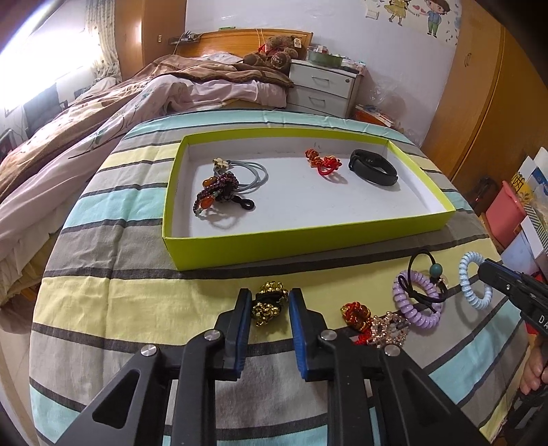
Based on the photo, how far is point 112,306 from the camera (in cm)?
10.7

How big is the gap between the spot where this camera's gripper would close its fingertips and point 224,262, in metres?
0.037

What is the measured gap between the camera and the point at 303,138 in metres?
0.233

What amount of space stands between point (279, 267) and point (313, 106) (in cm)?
128.4

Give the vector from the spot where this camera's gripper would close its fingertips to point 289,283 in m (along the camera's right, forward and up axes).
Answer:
(0.012, 0.008, 0.006)

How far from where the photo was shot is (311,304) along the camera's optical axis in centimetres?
13.1

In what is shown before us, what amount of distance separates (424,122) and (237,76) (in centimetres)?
136.1

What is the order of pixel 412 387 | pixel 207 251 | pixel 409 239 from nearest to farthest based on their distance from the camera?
pixel 412 387 < pixel 207 251 < pixel 409 239

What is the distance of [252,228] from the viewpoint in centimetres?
16.1

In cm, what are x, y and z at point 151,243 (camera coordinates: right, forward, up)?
(-9.3, 14.3, -0.2)

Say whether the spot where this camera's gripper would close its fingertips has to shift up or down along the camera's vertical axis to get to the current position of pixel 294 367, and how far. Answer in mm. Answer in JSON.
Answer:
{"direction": "down", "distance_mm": 38}

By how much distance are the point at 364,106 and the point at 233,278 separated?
163.2cm

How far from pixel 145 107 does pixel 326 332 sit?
687 mm

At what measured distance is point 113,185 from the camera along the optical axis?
0.180 m

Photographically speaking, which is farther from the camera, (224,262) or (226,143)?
(226,143)

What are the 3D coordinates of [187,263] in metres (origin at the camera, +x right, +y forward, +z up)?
(-0.054, 0.128, -0.015)

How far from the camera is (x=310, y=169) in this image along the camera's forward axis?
0.221 m

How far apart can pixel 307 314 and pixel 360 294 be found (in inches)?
2.58

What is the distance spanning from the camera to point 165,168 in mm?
206

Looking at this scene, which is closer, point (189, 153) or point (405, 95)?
point (189, 153)

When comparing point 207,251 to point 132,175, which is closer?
point 207,251

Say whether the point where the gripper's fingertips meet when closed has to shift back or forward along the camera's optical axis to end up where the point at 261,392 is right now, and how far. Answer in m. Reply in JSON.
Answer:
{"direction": "back", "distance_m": 0.037}

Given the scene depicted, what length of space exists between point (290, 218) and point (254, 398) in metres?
0.135

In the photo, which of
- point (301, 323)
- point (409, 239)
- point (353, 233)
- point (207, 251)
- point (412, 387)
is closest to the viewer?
point (412, 387)

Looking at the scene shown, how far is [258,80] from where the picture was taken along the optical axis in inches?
35.03

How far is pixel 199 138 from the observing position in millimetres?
203

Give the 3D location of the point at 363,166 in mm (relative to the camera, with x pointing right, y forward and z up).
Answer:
(105, 215, 84)
